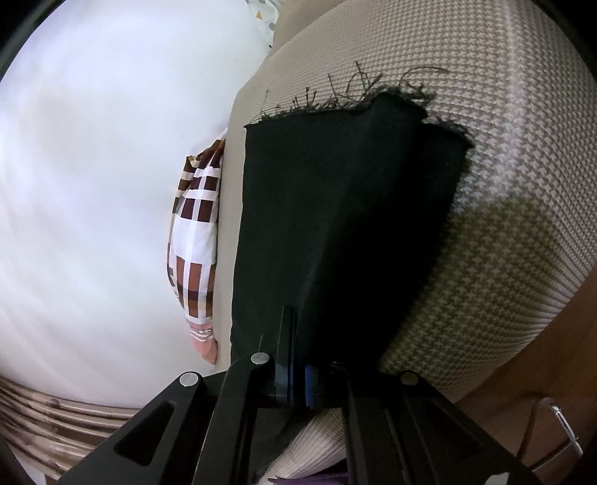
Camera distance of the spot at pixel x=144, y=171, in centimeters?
About 55.4 cm from the camera.
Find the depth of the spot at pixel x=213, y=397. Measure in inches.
Close to 2.6 in.
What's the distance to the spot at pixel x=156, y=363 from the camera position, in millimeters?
Roughly 911 mm from the viewpoint.
